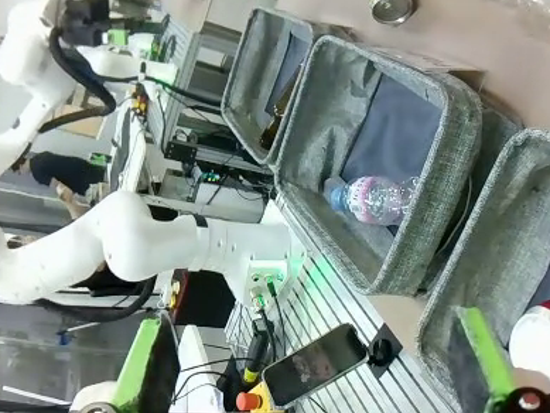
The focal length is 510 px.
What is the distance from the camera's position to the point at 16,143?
3.019 feet

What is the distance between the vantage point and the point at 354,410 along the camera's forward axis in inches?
32.54

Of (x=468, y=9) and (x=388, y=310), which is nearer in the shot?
(x=468, y=9)

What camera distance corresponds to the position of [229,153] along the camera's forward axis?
2605mm

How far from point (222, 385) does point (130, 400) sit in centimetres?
110.9

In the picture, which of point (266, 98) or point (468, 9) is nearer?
point (468, 9)

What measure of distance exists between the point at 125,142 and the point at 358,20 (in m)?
2.193

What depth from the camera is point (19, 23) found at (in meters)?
0.836

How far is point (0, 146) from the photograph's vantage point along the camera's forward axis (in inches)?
35.09

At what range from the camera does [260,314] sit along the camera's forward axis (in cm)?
111.6

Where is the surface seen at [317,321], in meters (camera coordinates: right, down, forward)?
(0.081, 0.224, 0.973)

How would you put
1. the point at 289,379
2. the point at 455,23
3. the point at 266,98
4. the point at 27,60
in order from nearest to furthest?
the point at 455,23, the point at 289,379, the point at 27,60, the point at 266,98

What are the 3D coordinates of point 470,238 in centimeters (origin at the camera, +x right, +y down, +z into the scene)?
(15.9, 2.7, 39.6)

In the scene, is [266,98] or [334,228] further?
[266,98]

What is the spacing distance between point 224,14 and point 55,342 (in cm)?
257.1

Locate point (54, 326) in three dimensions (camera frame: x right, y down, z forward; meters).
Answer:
(-1.680, 0.911, 3.579)

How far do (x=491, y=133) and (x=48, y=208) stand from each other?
5429mm

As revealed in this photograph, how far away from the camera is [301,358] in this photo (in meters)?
0.768

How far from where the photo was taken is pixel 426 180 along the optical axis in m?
0.433

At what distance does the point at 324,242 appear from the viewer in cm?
59.9

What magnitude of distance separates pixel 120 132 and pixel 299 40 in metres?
2.181

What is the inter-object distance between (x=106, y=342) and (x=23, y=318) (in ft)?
2.201

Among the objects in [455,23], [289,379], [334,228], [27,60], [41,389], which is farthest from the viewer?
[41,389]
